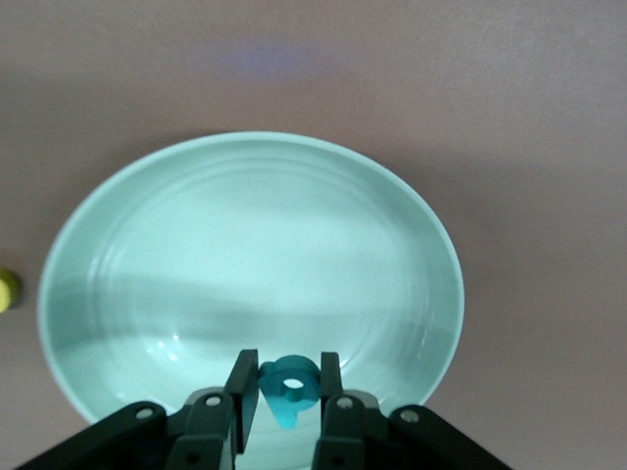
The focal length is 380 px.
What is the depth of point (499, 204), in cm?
19.7
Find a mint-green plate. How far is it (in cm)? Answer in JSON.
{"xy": [270, 242], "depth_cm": 18.7}
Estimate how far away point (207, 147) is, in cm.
14.7
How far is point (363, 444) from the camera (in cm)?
9.4
